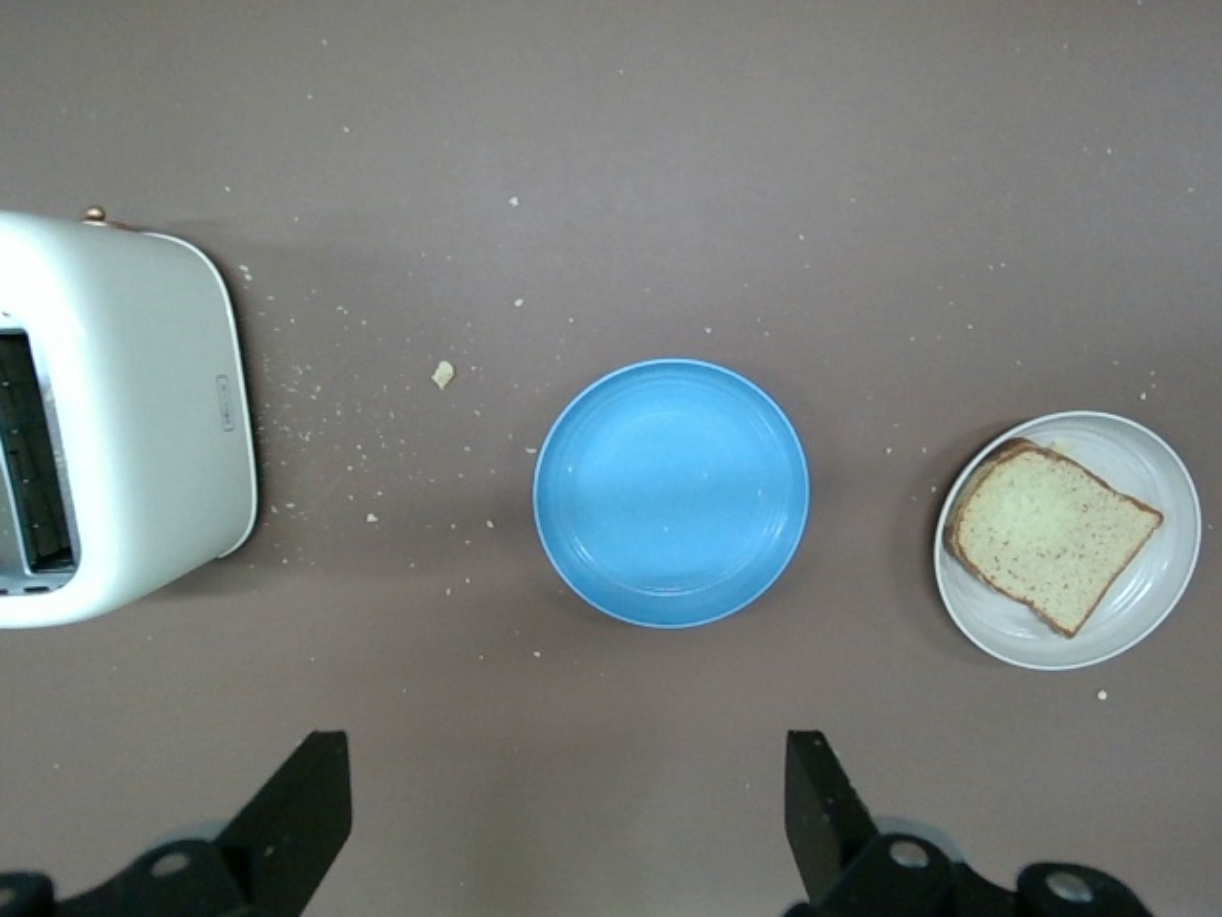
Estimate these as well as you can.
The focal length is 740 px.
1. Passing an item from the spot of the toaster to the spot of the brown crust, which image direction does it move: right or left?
Right.
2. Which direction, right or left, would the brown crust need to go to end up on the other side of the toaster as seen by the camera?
Left.
